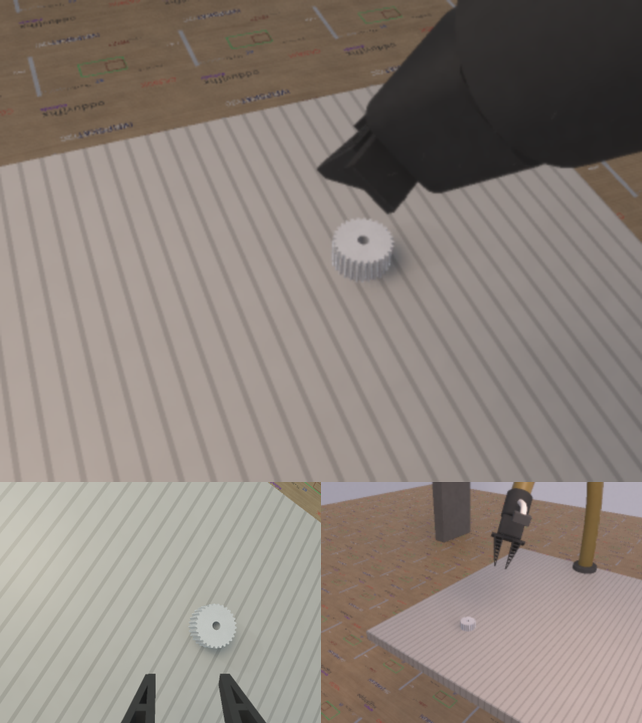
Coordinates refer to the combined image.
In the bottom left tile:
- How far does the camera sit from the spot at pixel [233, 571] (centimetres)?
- 32.2cm
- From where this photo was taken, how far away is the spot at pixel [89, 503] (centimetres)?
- 29.3cm
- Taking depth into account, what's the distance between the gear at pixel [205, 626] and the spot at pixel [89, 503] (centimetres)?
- 16.1cm
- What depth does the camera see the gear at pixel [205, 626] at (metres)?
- 0.286m
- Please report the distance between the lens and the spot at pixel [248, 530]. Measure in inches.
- 13.1in
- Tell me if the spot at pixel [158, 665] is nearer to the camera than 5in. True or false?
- false
